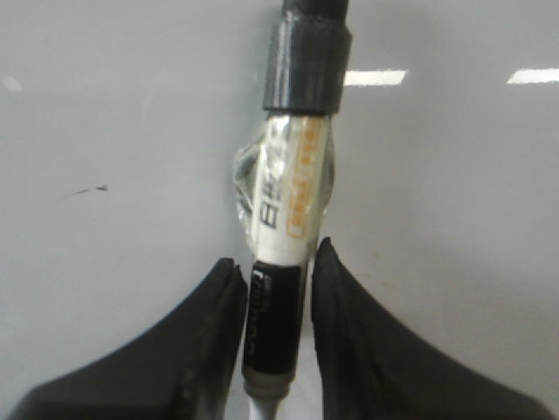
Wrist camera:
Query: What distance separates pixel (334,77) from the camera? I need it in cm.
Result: Around 10.6 cm.
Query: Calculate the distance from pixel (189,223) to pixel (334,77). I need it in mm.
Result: approx 61 mm
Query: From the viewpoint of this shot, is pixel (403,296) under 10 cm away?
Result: no
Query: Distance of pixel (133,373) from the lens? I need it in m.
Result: Roughly 0.063 m.
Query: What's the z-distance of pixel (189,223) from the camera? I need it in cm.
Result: Its depth is about 13.1 cm.
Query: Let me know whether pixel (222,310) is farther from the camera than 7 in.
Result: no
